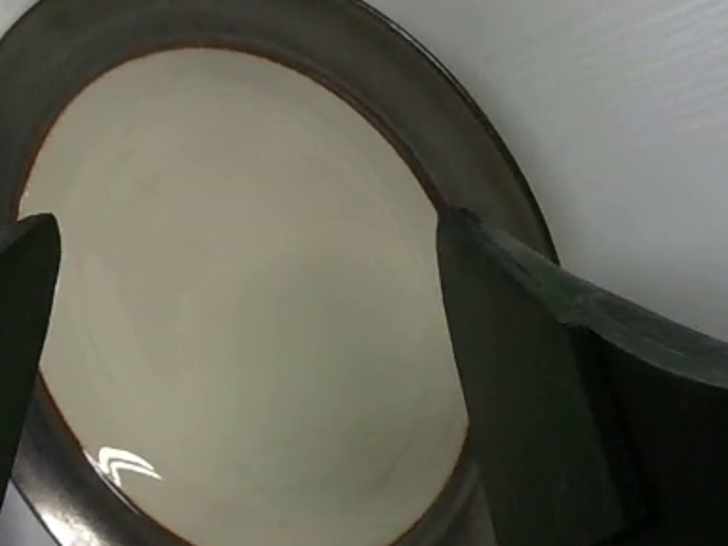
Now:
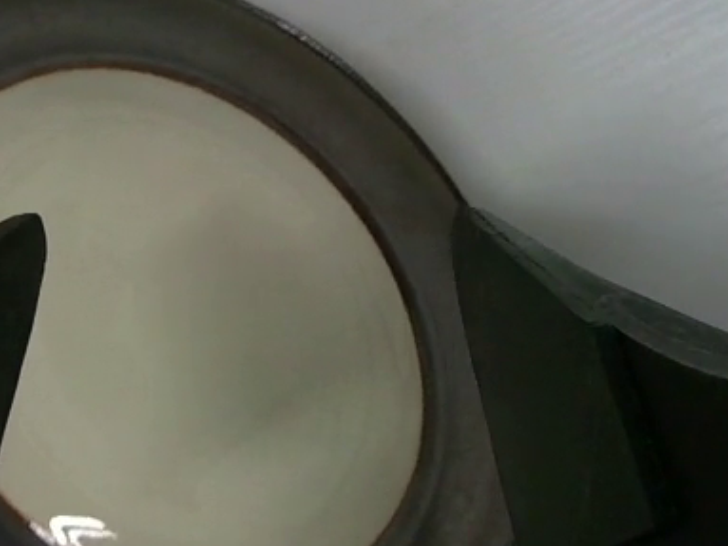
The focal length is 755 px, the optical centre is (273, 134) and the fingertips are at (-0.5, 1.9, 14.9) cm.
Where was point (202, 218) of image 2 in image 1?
[293, 200]
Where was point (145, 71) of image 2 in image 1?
[264, 56]
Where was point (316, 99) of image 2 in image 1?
[416, 99]
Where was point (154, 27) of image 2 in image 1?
[279, 17]
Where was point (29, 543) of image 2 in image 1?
[84, 470]
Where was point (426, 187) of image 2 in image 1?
[503, 192]
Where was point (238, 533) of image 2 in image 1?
[275, 500]
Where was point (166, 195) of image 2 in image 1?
[264, 173]
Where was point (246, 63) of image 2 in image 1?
[357, 59]
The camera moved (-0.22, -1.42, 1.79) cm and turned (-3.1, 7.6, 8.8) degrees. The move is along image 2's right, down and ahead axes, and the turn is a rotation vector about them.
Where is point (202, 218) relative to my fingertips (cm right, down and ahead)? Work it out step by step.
Match in image 1: (293, 200)
Lens distortion: small
With the camera's turn undone = (293, 200) rotated by (3.1, -7.6, -8.8) degrees = (200, 163)
Parallax in y = 163 - 218 = -55 px
Pixels from centre = 163 - 134 = 29 px
Depth = (focal length × move down - pixels from centre × move ahead) / parallax = (755 × (-1.42) - 29 × 1.79) / (-55) = (-1072.1 - 51.91) / (-55) = -1124.01 / (-55) = 20.4 cm
Right of the camera = (x - centre x) × depth / focal length = (202 - 273) × 20.4 / 755 = -1.9 cm
Down from the camera = (y - centre y) × depth / focal length = (218 - 134) × 20.4 / 755 = 2.3 cm
From the fingertips = (right, down, depth) - fingertips = (-1.9, 2.3, 20.4) - (-0.5, 1.9, 14.9) = (-1.4, 0.4, 5.5) cm
Between the fingers? no
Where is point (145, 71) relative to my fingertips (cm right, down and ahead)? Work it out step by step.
Match in image 1: (264, 56)
Lens distortion: small
With the camera's turn undone = (264, 56) rotated by (3.1, -7.6, -8.8) degrees = (148, 24)
Parallax in y = 24 - 71 = -47 px
Pixels from centre = 24 - 134 = -110 px
Depth = (focal length × move down - pixels from centre × move ahead) / parallax = (755 × (-1.42) - (-110) × 1.79) / (-47) = (-1072.1 - (-196.9)) / (-47) = -875.2 / (-47) = 18.6 cm
Right of the camera = (x - centre x) × depth / focal length = (145 - 273) × 18.6 / 755 = -3.2 cm
Down from the camera = (y - centre y) × depth / focal length = (71 - 134) × 18.6 / 755 = -1.6 cm
From the fingertips = (right, down, depth) - fingertips = (-3.2, -1.6, 18.6) - (-0.5, 1.9, 14.9) = (-2.7, -3.5, 3.7) cm
Between the fingers? no
